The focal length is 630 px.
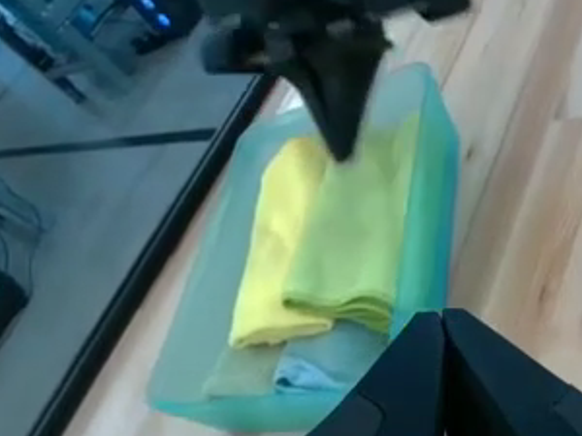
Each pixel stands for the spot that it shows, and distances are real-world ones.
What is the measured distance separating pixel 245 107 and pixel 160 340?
27.7 centimetres

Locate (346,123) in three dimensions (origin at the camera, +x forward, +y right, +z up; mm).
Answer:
(399, 36, 60)

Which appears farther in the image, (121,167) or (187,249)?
(121,167)

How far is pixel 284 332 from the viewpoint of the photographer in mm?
396

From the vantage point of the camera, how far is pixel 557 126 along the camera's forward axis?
42.4 centimetres

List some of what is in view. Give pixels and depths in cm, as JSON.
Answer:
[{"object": "lime green towel", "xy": [342, 252], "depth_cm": 39.0}]

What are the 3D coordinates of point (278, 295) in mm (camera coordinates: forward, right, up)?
(406, -6, -50)

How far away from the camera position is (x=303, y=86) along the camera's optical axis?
0.402 metres

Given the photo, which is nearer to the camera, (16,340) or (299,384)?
(299,384)

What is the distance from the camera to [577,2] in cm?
48.8

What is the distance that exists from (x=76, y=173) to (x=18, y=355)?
1157 millimetres

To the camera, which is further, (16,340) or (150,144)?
(150,144)

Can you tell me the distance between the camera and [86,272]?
2.784 m

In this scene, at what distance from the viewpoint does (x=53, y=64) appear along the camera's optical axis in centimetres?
382.4

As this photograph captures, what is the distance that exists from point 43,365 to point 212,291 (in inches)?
90.04

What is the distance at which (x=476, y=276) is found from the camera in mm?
395

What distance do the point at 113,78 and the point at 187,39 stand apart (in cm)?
46.3

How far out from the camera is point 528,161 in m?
0.423
